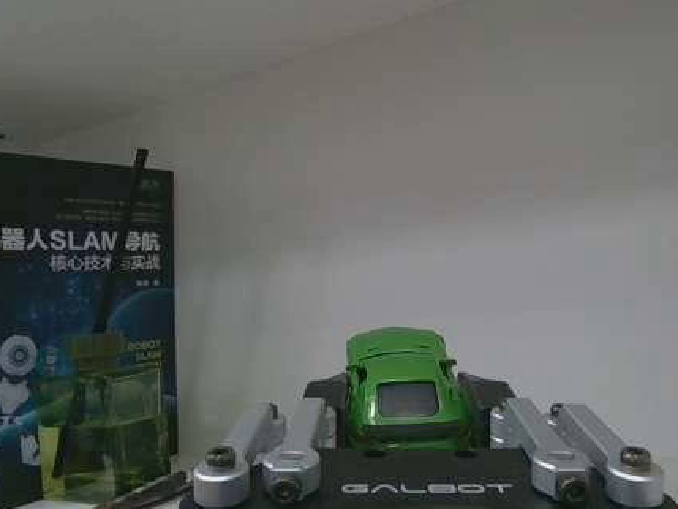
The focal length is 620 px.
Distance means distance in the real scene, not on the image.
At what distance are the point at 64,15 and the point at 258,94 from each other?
0.163 meters

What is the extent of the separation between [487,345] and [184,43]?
31.3cm

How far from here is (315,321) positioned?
497mm

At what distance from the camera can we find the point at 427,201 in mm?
448

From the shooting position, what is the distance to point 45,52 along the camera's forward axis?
466 mm

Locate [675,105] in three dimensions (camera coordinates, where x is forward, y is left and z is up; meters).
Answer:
(0.365, -0.206, 0.092)

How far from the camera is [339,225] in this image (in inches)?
19.15

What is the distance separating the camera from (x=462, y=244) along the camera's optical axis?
43.4 centimetres

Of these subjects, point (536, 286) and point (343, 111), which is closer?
point (536, 286)

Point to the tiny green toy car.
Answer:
[405, 388]

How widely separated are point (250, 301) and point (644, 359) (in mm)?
309

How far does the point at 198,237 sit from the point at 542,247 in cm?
30.5

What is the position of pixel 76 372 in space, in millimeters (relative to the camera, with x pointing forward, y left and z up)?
(456, 189, -85)

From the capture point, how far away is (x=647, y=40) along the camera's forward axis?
374mm

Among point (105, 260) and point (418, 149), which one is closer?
point (418, 149)

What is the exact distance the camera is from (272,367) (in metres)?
0.518

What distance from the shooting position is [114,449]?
42.6cm
